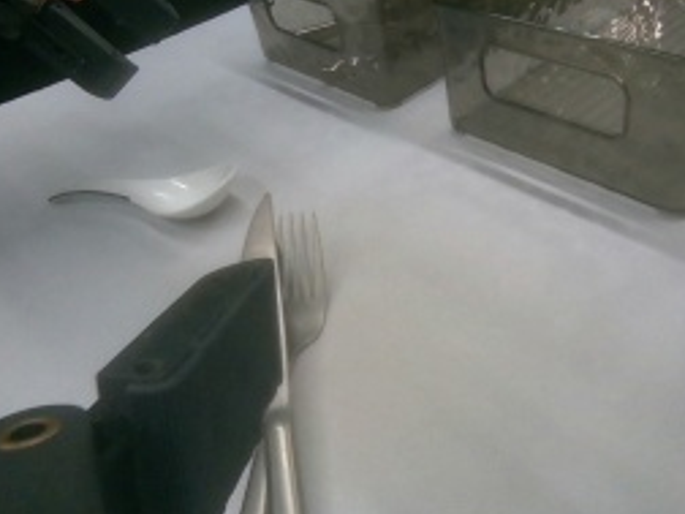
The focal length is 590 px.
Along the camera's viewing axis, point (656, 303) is 22.1 centimetres out.
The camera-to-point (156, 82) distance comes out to 48.0 centimetres.
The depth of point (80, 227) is 35.4 centimetres.
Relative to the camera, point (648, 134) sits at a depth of 23.6 centimetres.
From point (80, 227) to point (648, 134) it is 30.0 centimetres.
